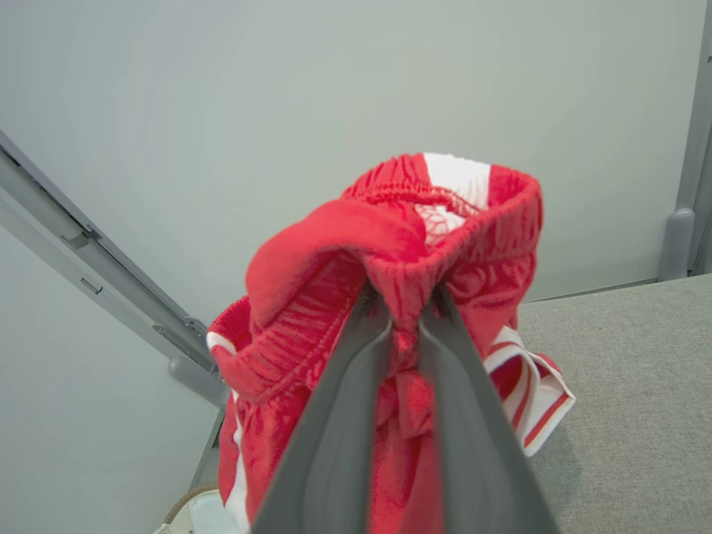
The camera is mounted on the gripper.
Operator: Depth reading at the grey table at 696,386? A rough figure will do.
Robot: It's about 0.25 metres away.
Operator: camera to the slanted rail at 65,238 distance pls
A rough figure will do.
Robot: Approximately 0.61 metres.
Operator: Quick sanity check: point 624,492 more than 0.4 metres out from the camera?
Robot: No
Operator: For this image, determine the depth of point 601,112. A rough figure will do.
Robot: It's 0.43 metres away.
